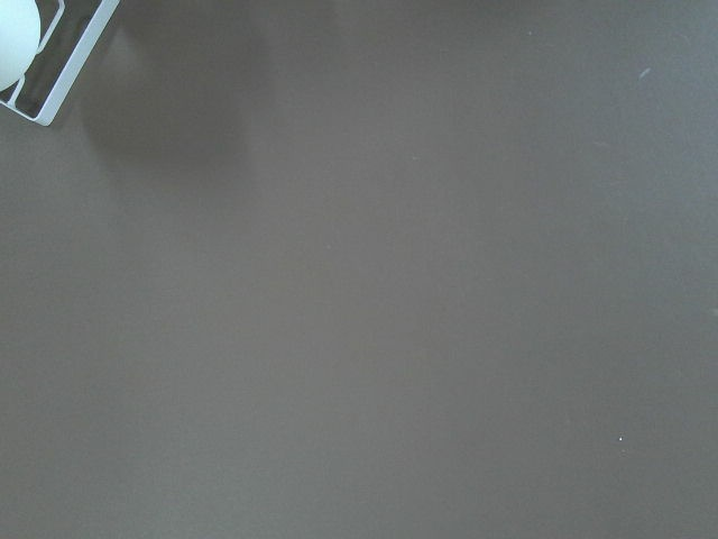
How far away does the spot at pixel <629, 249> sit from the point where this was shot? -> Roughly 0.35 meters.
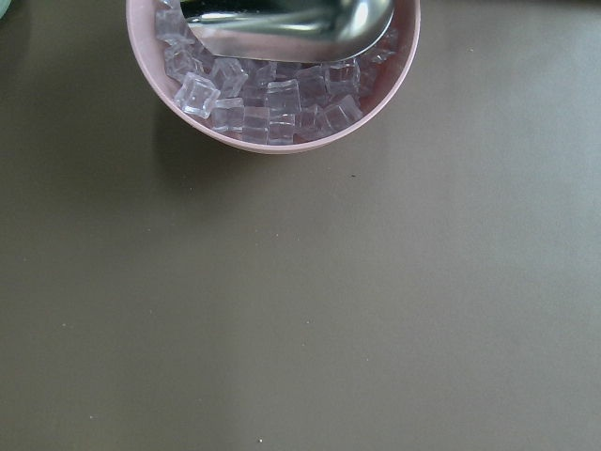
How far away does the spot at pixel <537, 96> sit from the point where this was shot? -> Roughly 0.40 meters.
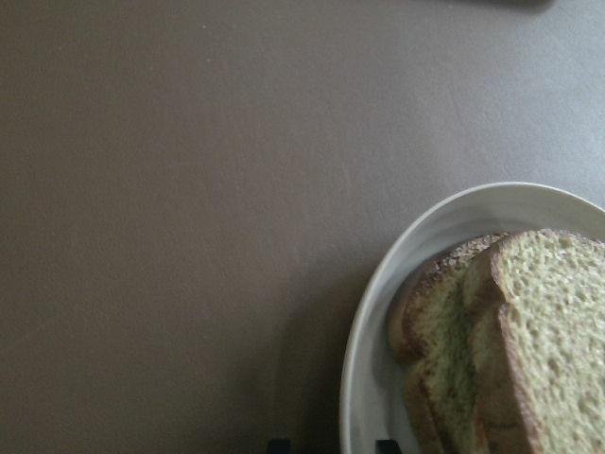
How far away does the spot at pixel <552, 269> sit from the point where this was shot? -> Roughly 0.17 meters.
